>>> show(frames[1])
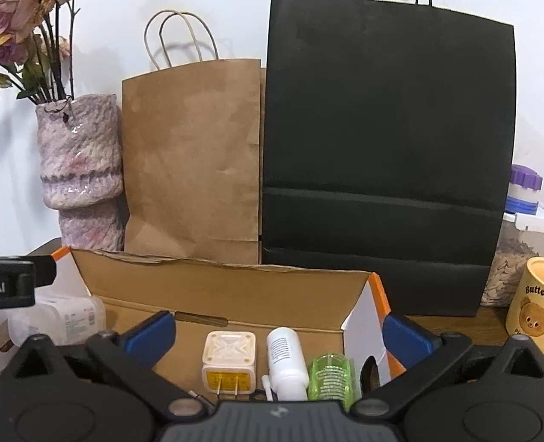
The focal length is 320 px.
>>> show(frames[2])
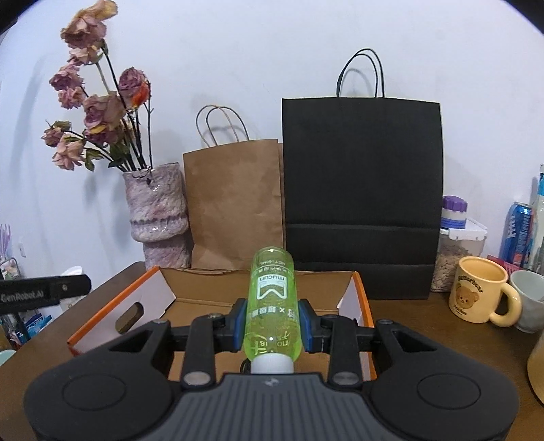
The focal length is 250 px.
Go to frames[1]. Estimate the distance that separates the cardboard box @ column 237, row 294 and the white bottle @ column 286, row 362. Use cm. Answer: 9.5 cm
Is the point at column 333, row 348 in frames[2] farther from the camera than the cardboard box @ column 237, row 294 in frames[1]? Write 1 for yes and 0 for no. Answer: 0
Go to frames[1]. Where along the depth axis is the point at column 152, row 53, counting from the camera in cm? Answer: 39.6 cm
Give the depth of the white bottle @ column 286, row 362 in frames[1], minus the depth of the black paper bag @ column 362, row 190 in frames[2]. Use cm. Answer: -13.9 cm
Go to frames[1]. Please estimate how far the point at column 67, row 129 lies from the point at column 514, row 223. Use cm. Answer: 53.5 cm
